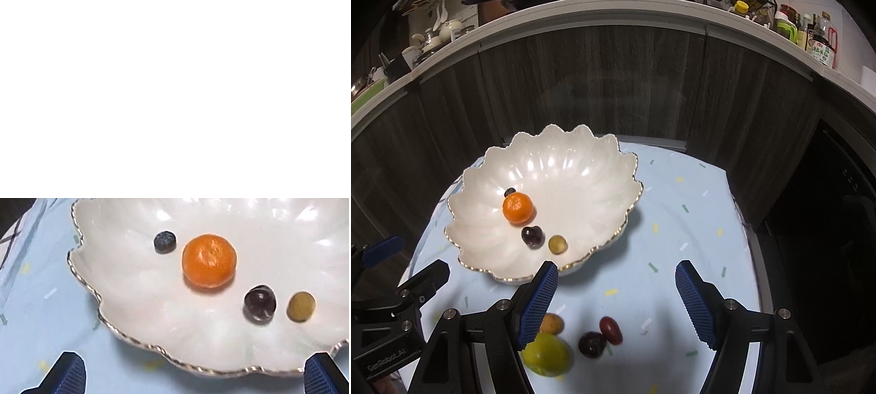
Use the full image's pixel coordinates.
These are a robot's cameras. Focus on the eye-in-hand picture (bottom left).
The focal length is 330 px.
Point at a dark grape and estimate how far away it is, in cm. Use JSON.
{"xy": [260, 303], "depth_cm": 24.8}
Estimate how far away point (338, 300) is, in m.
0.263
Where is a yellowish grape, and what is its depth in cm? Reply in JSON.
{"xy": [301, 307], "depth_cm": 25.0}
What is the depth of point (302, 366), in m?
0.172
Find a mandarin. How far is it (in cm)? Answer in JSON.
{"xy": [209, 262], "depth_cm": 26.5}
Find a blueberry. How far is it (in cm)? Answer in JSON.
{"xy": [165, 241], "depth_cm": 30.6}
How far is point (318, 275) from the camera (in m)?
0.291
